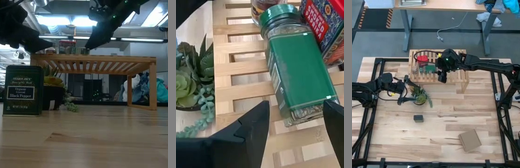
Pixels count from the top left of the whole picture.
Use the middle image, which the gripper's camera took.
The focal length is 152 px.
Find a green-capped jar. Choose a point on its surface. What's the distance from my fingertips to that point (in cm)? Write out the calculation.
Where the fingertips would meet: pixel (296, 108), depth ≈ 10.9 cm
Green-capped jar: pixel (296, 70), depth ≈ 11.7 cm
Ahead = object depth - fingertip depth = 11.7 - 10.9 = 0.8 cm
Right of the fingertips ≈ 0.1 cm
Down from the fingertips ≈ -2.8 cm
Straight-line distance = √(ahead² + right² + down²) = √(0.8² + 0.1² + (-2.8)²) = 2.9 cm
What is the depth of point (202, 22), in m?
0.374
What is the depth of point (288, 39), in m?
0.128
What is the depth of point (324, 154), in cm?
28.9
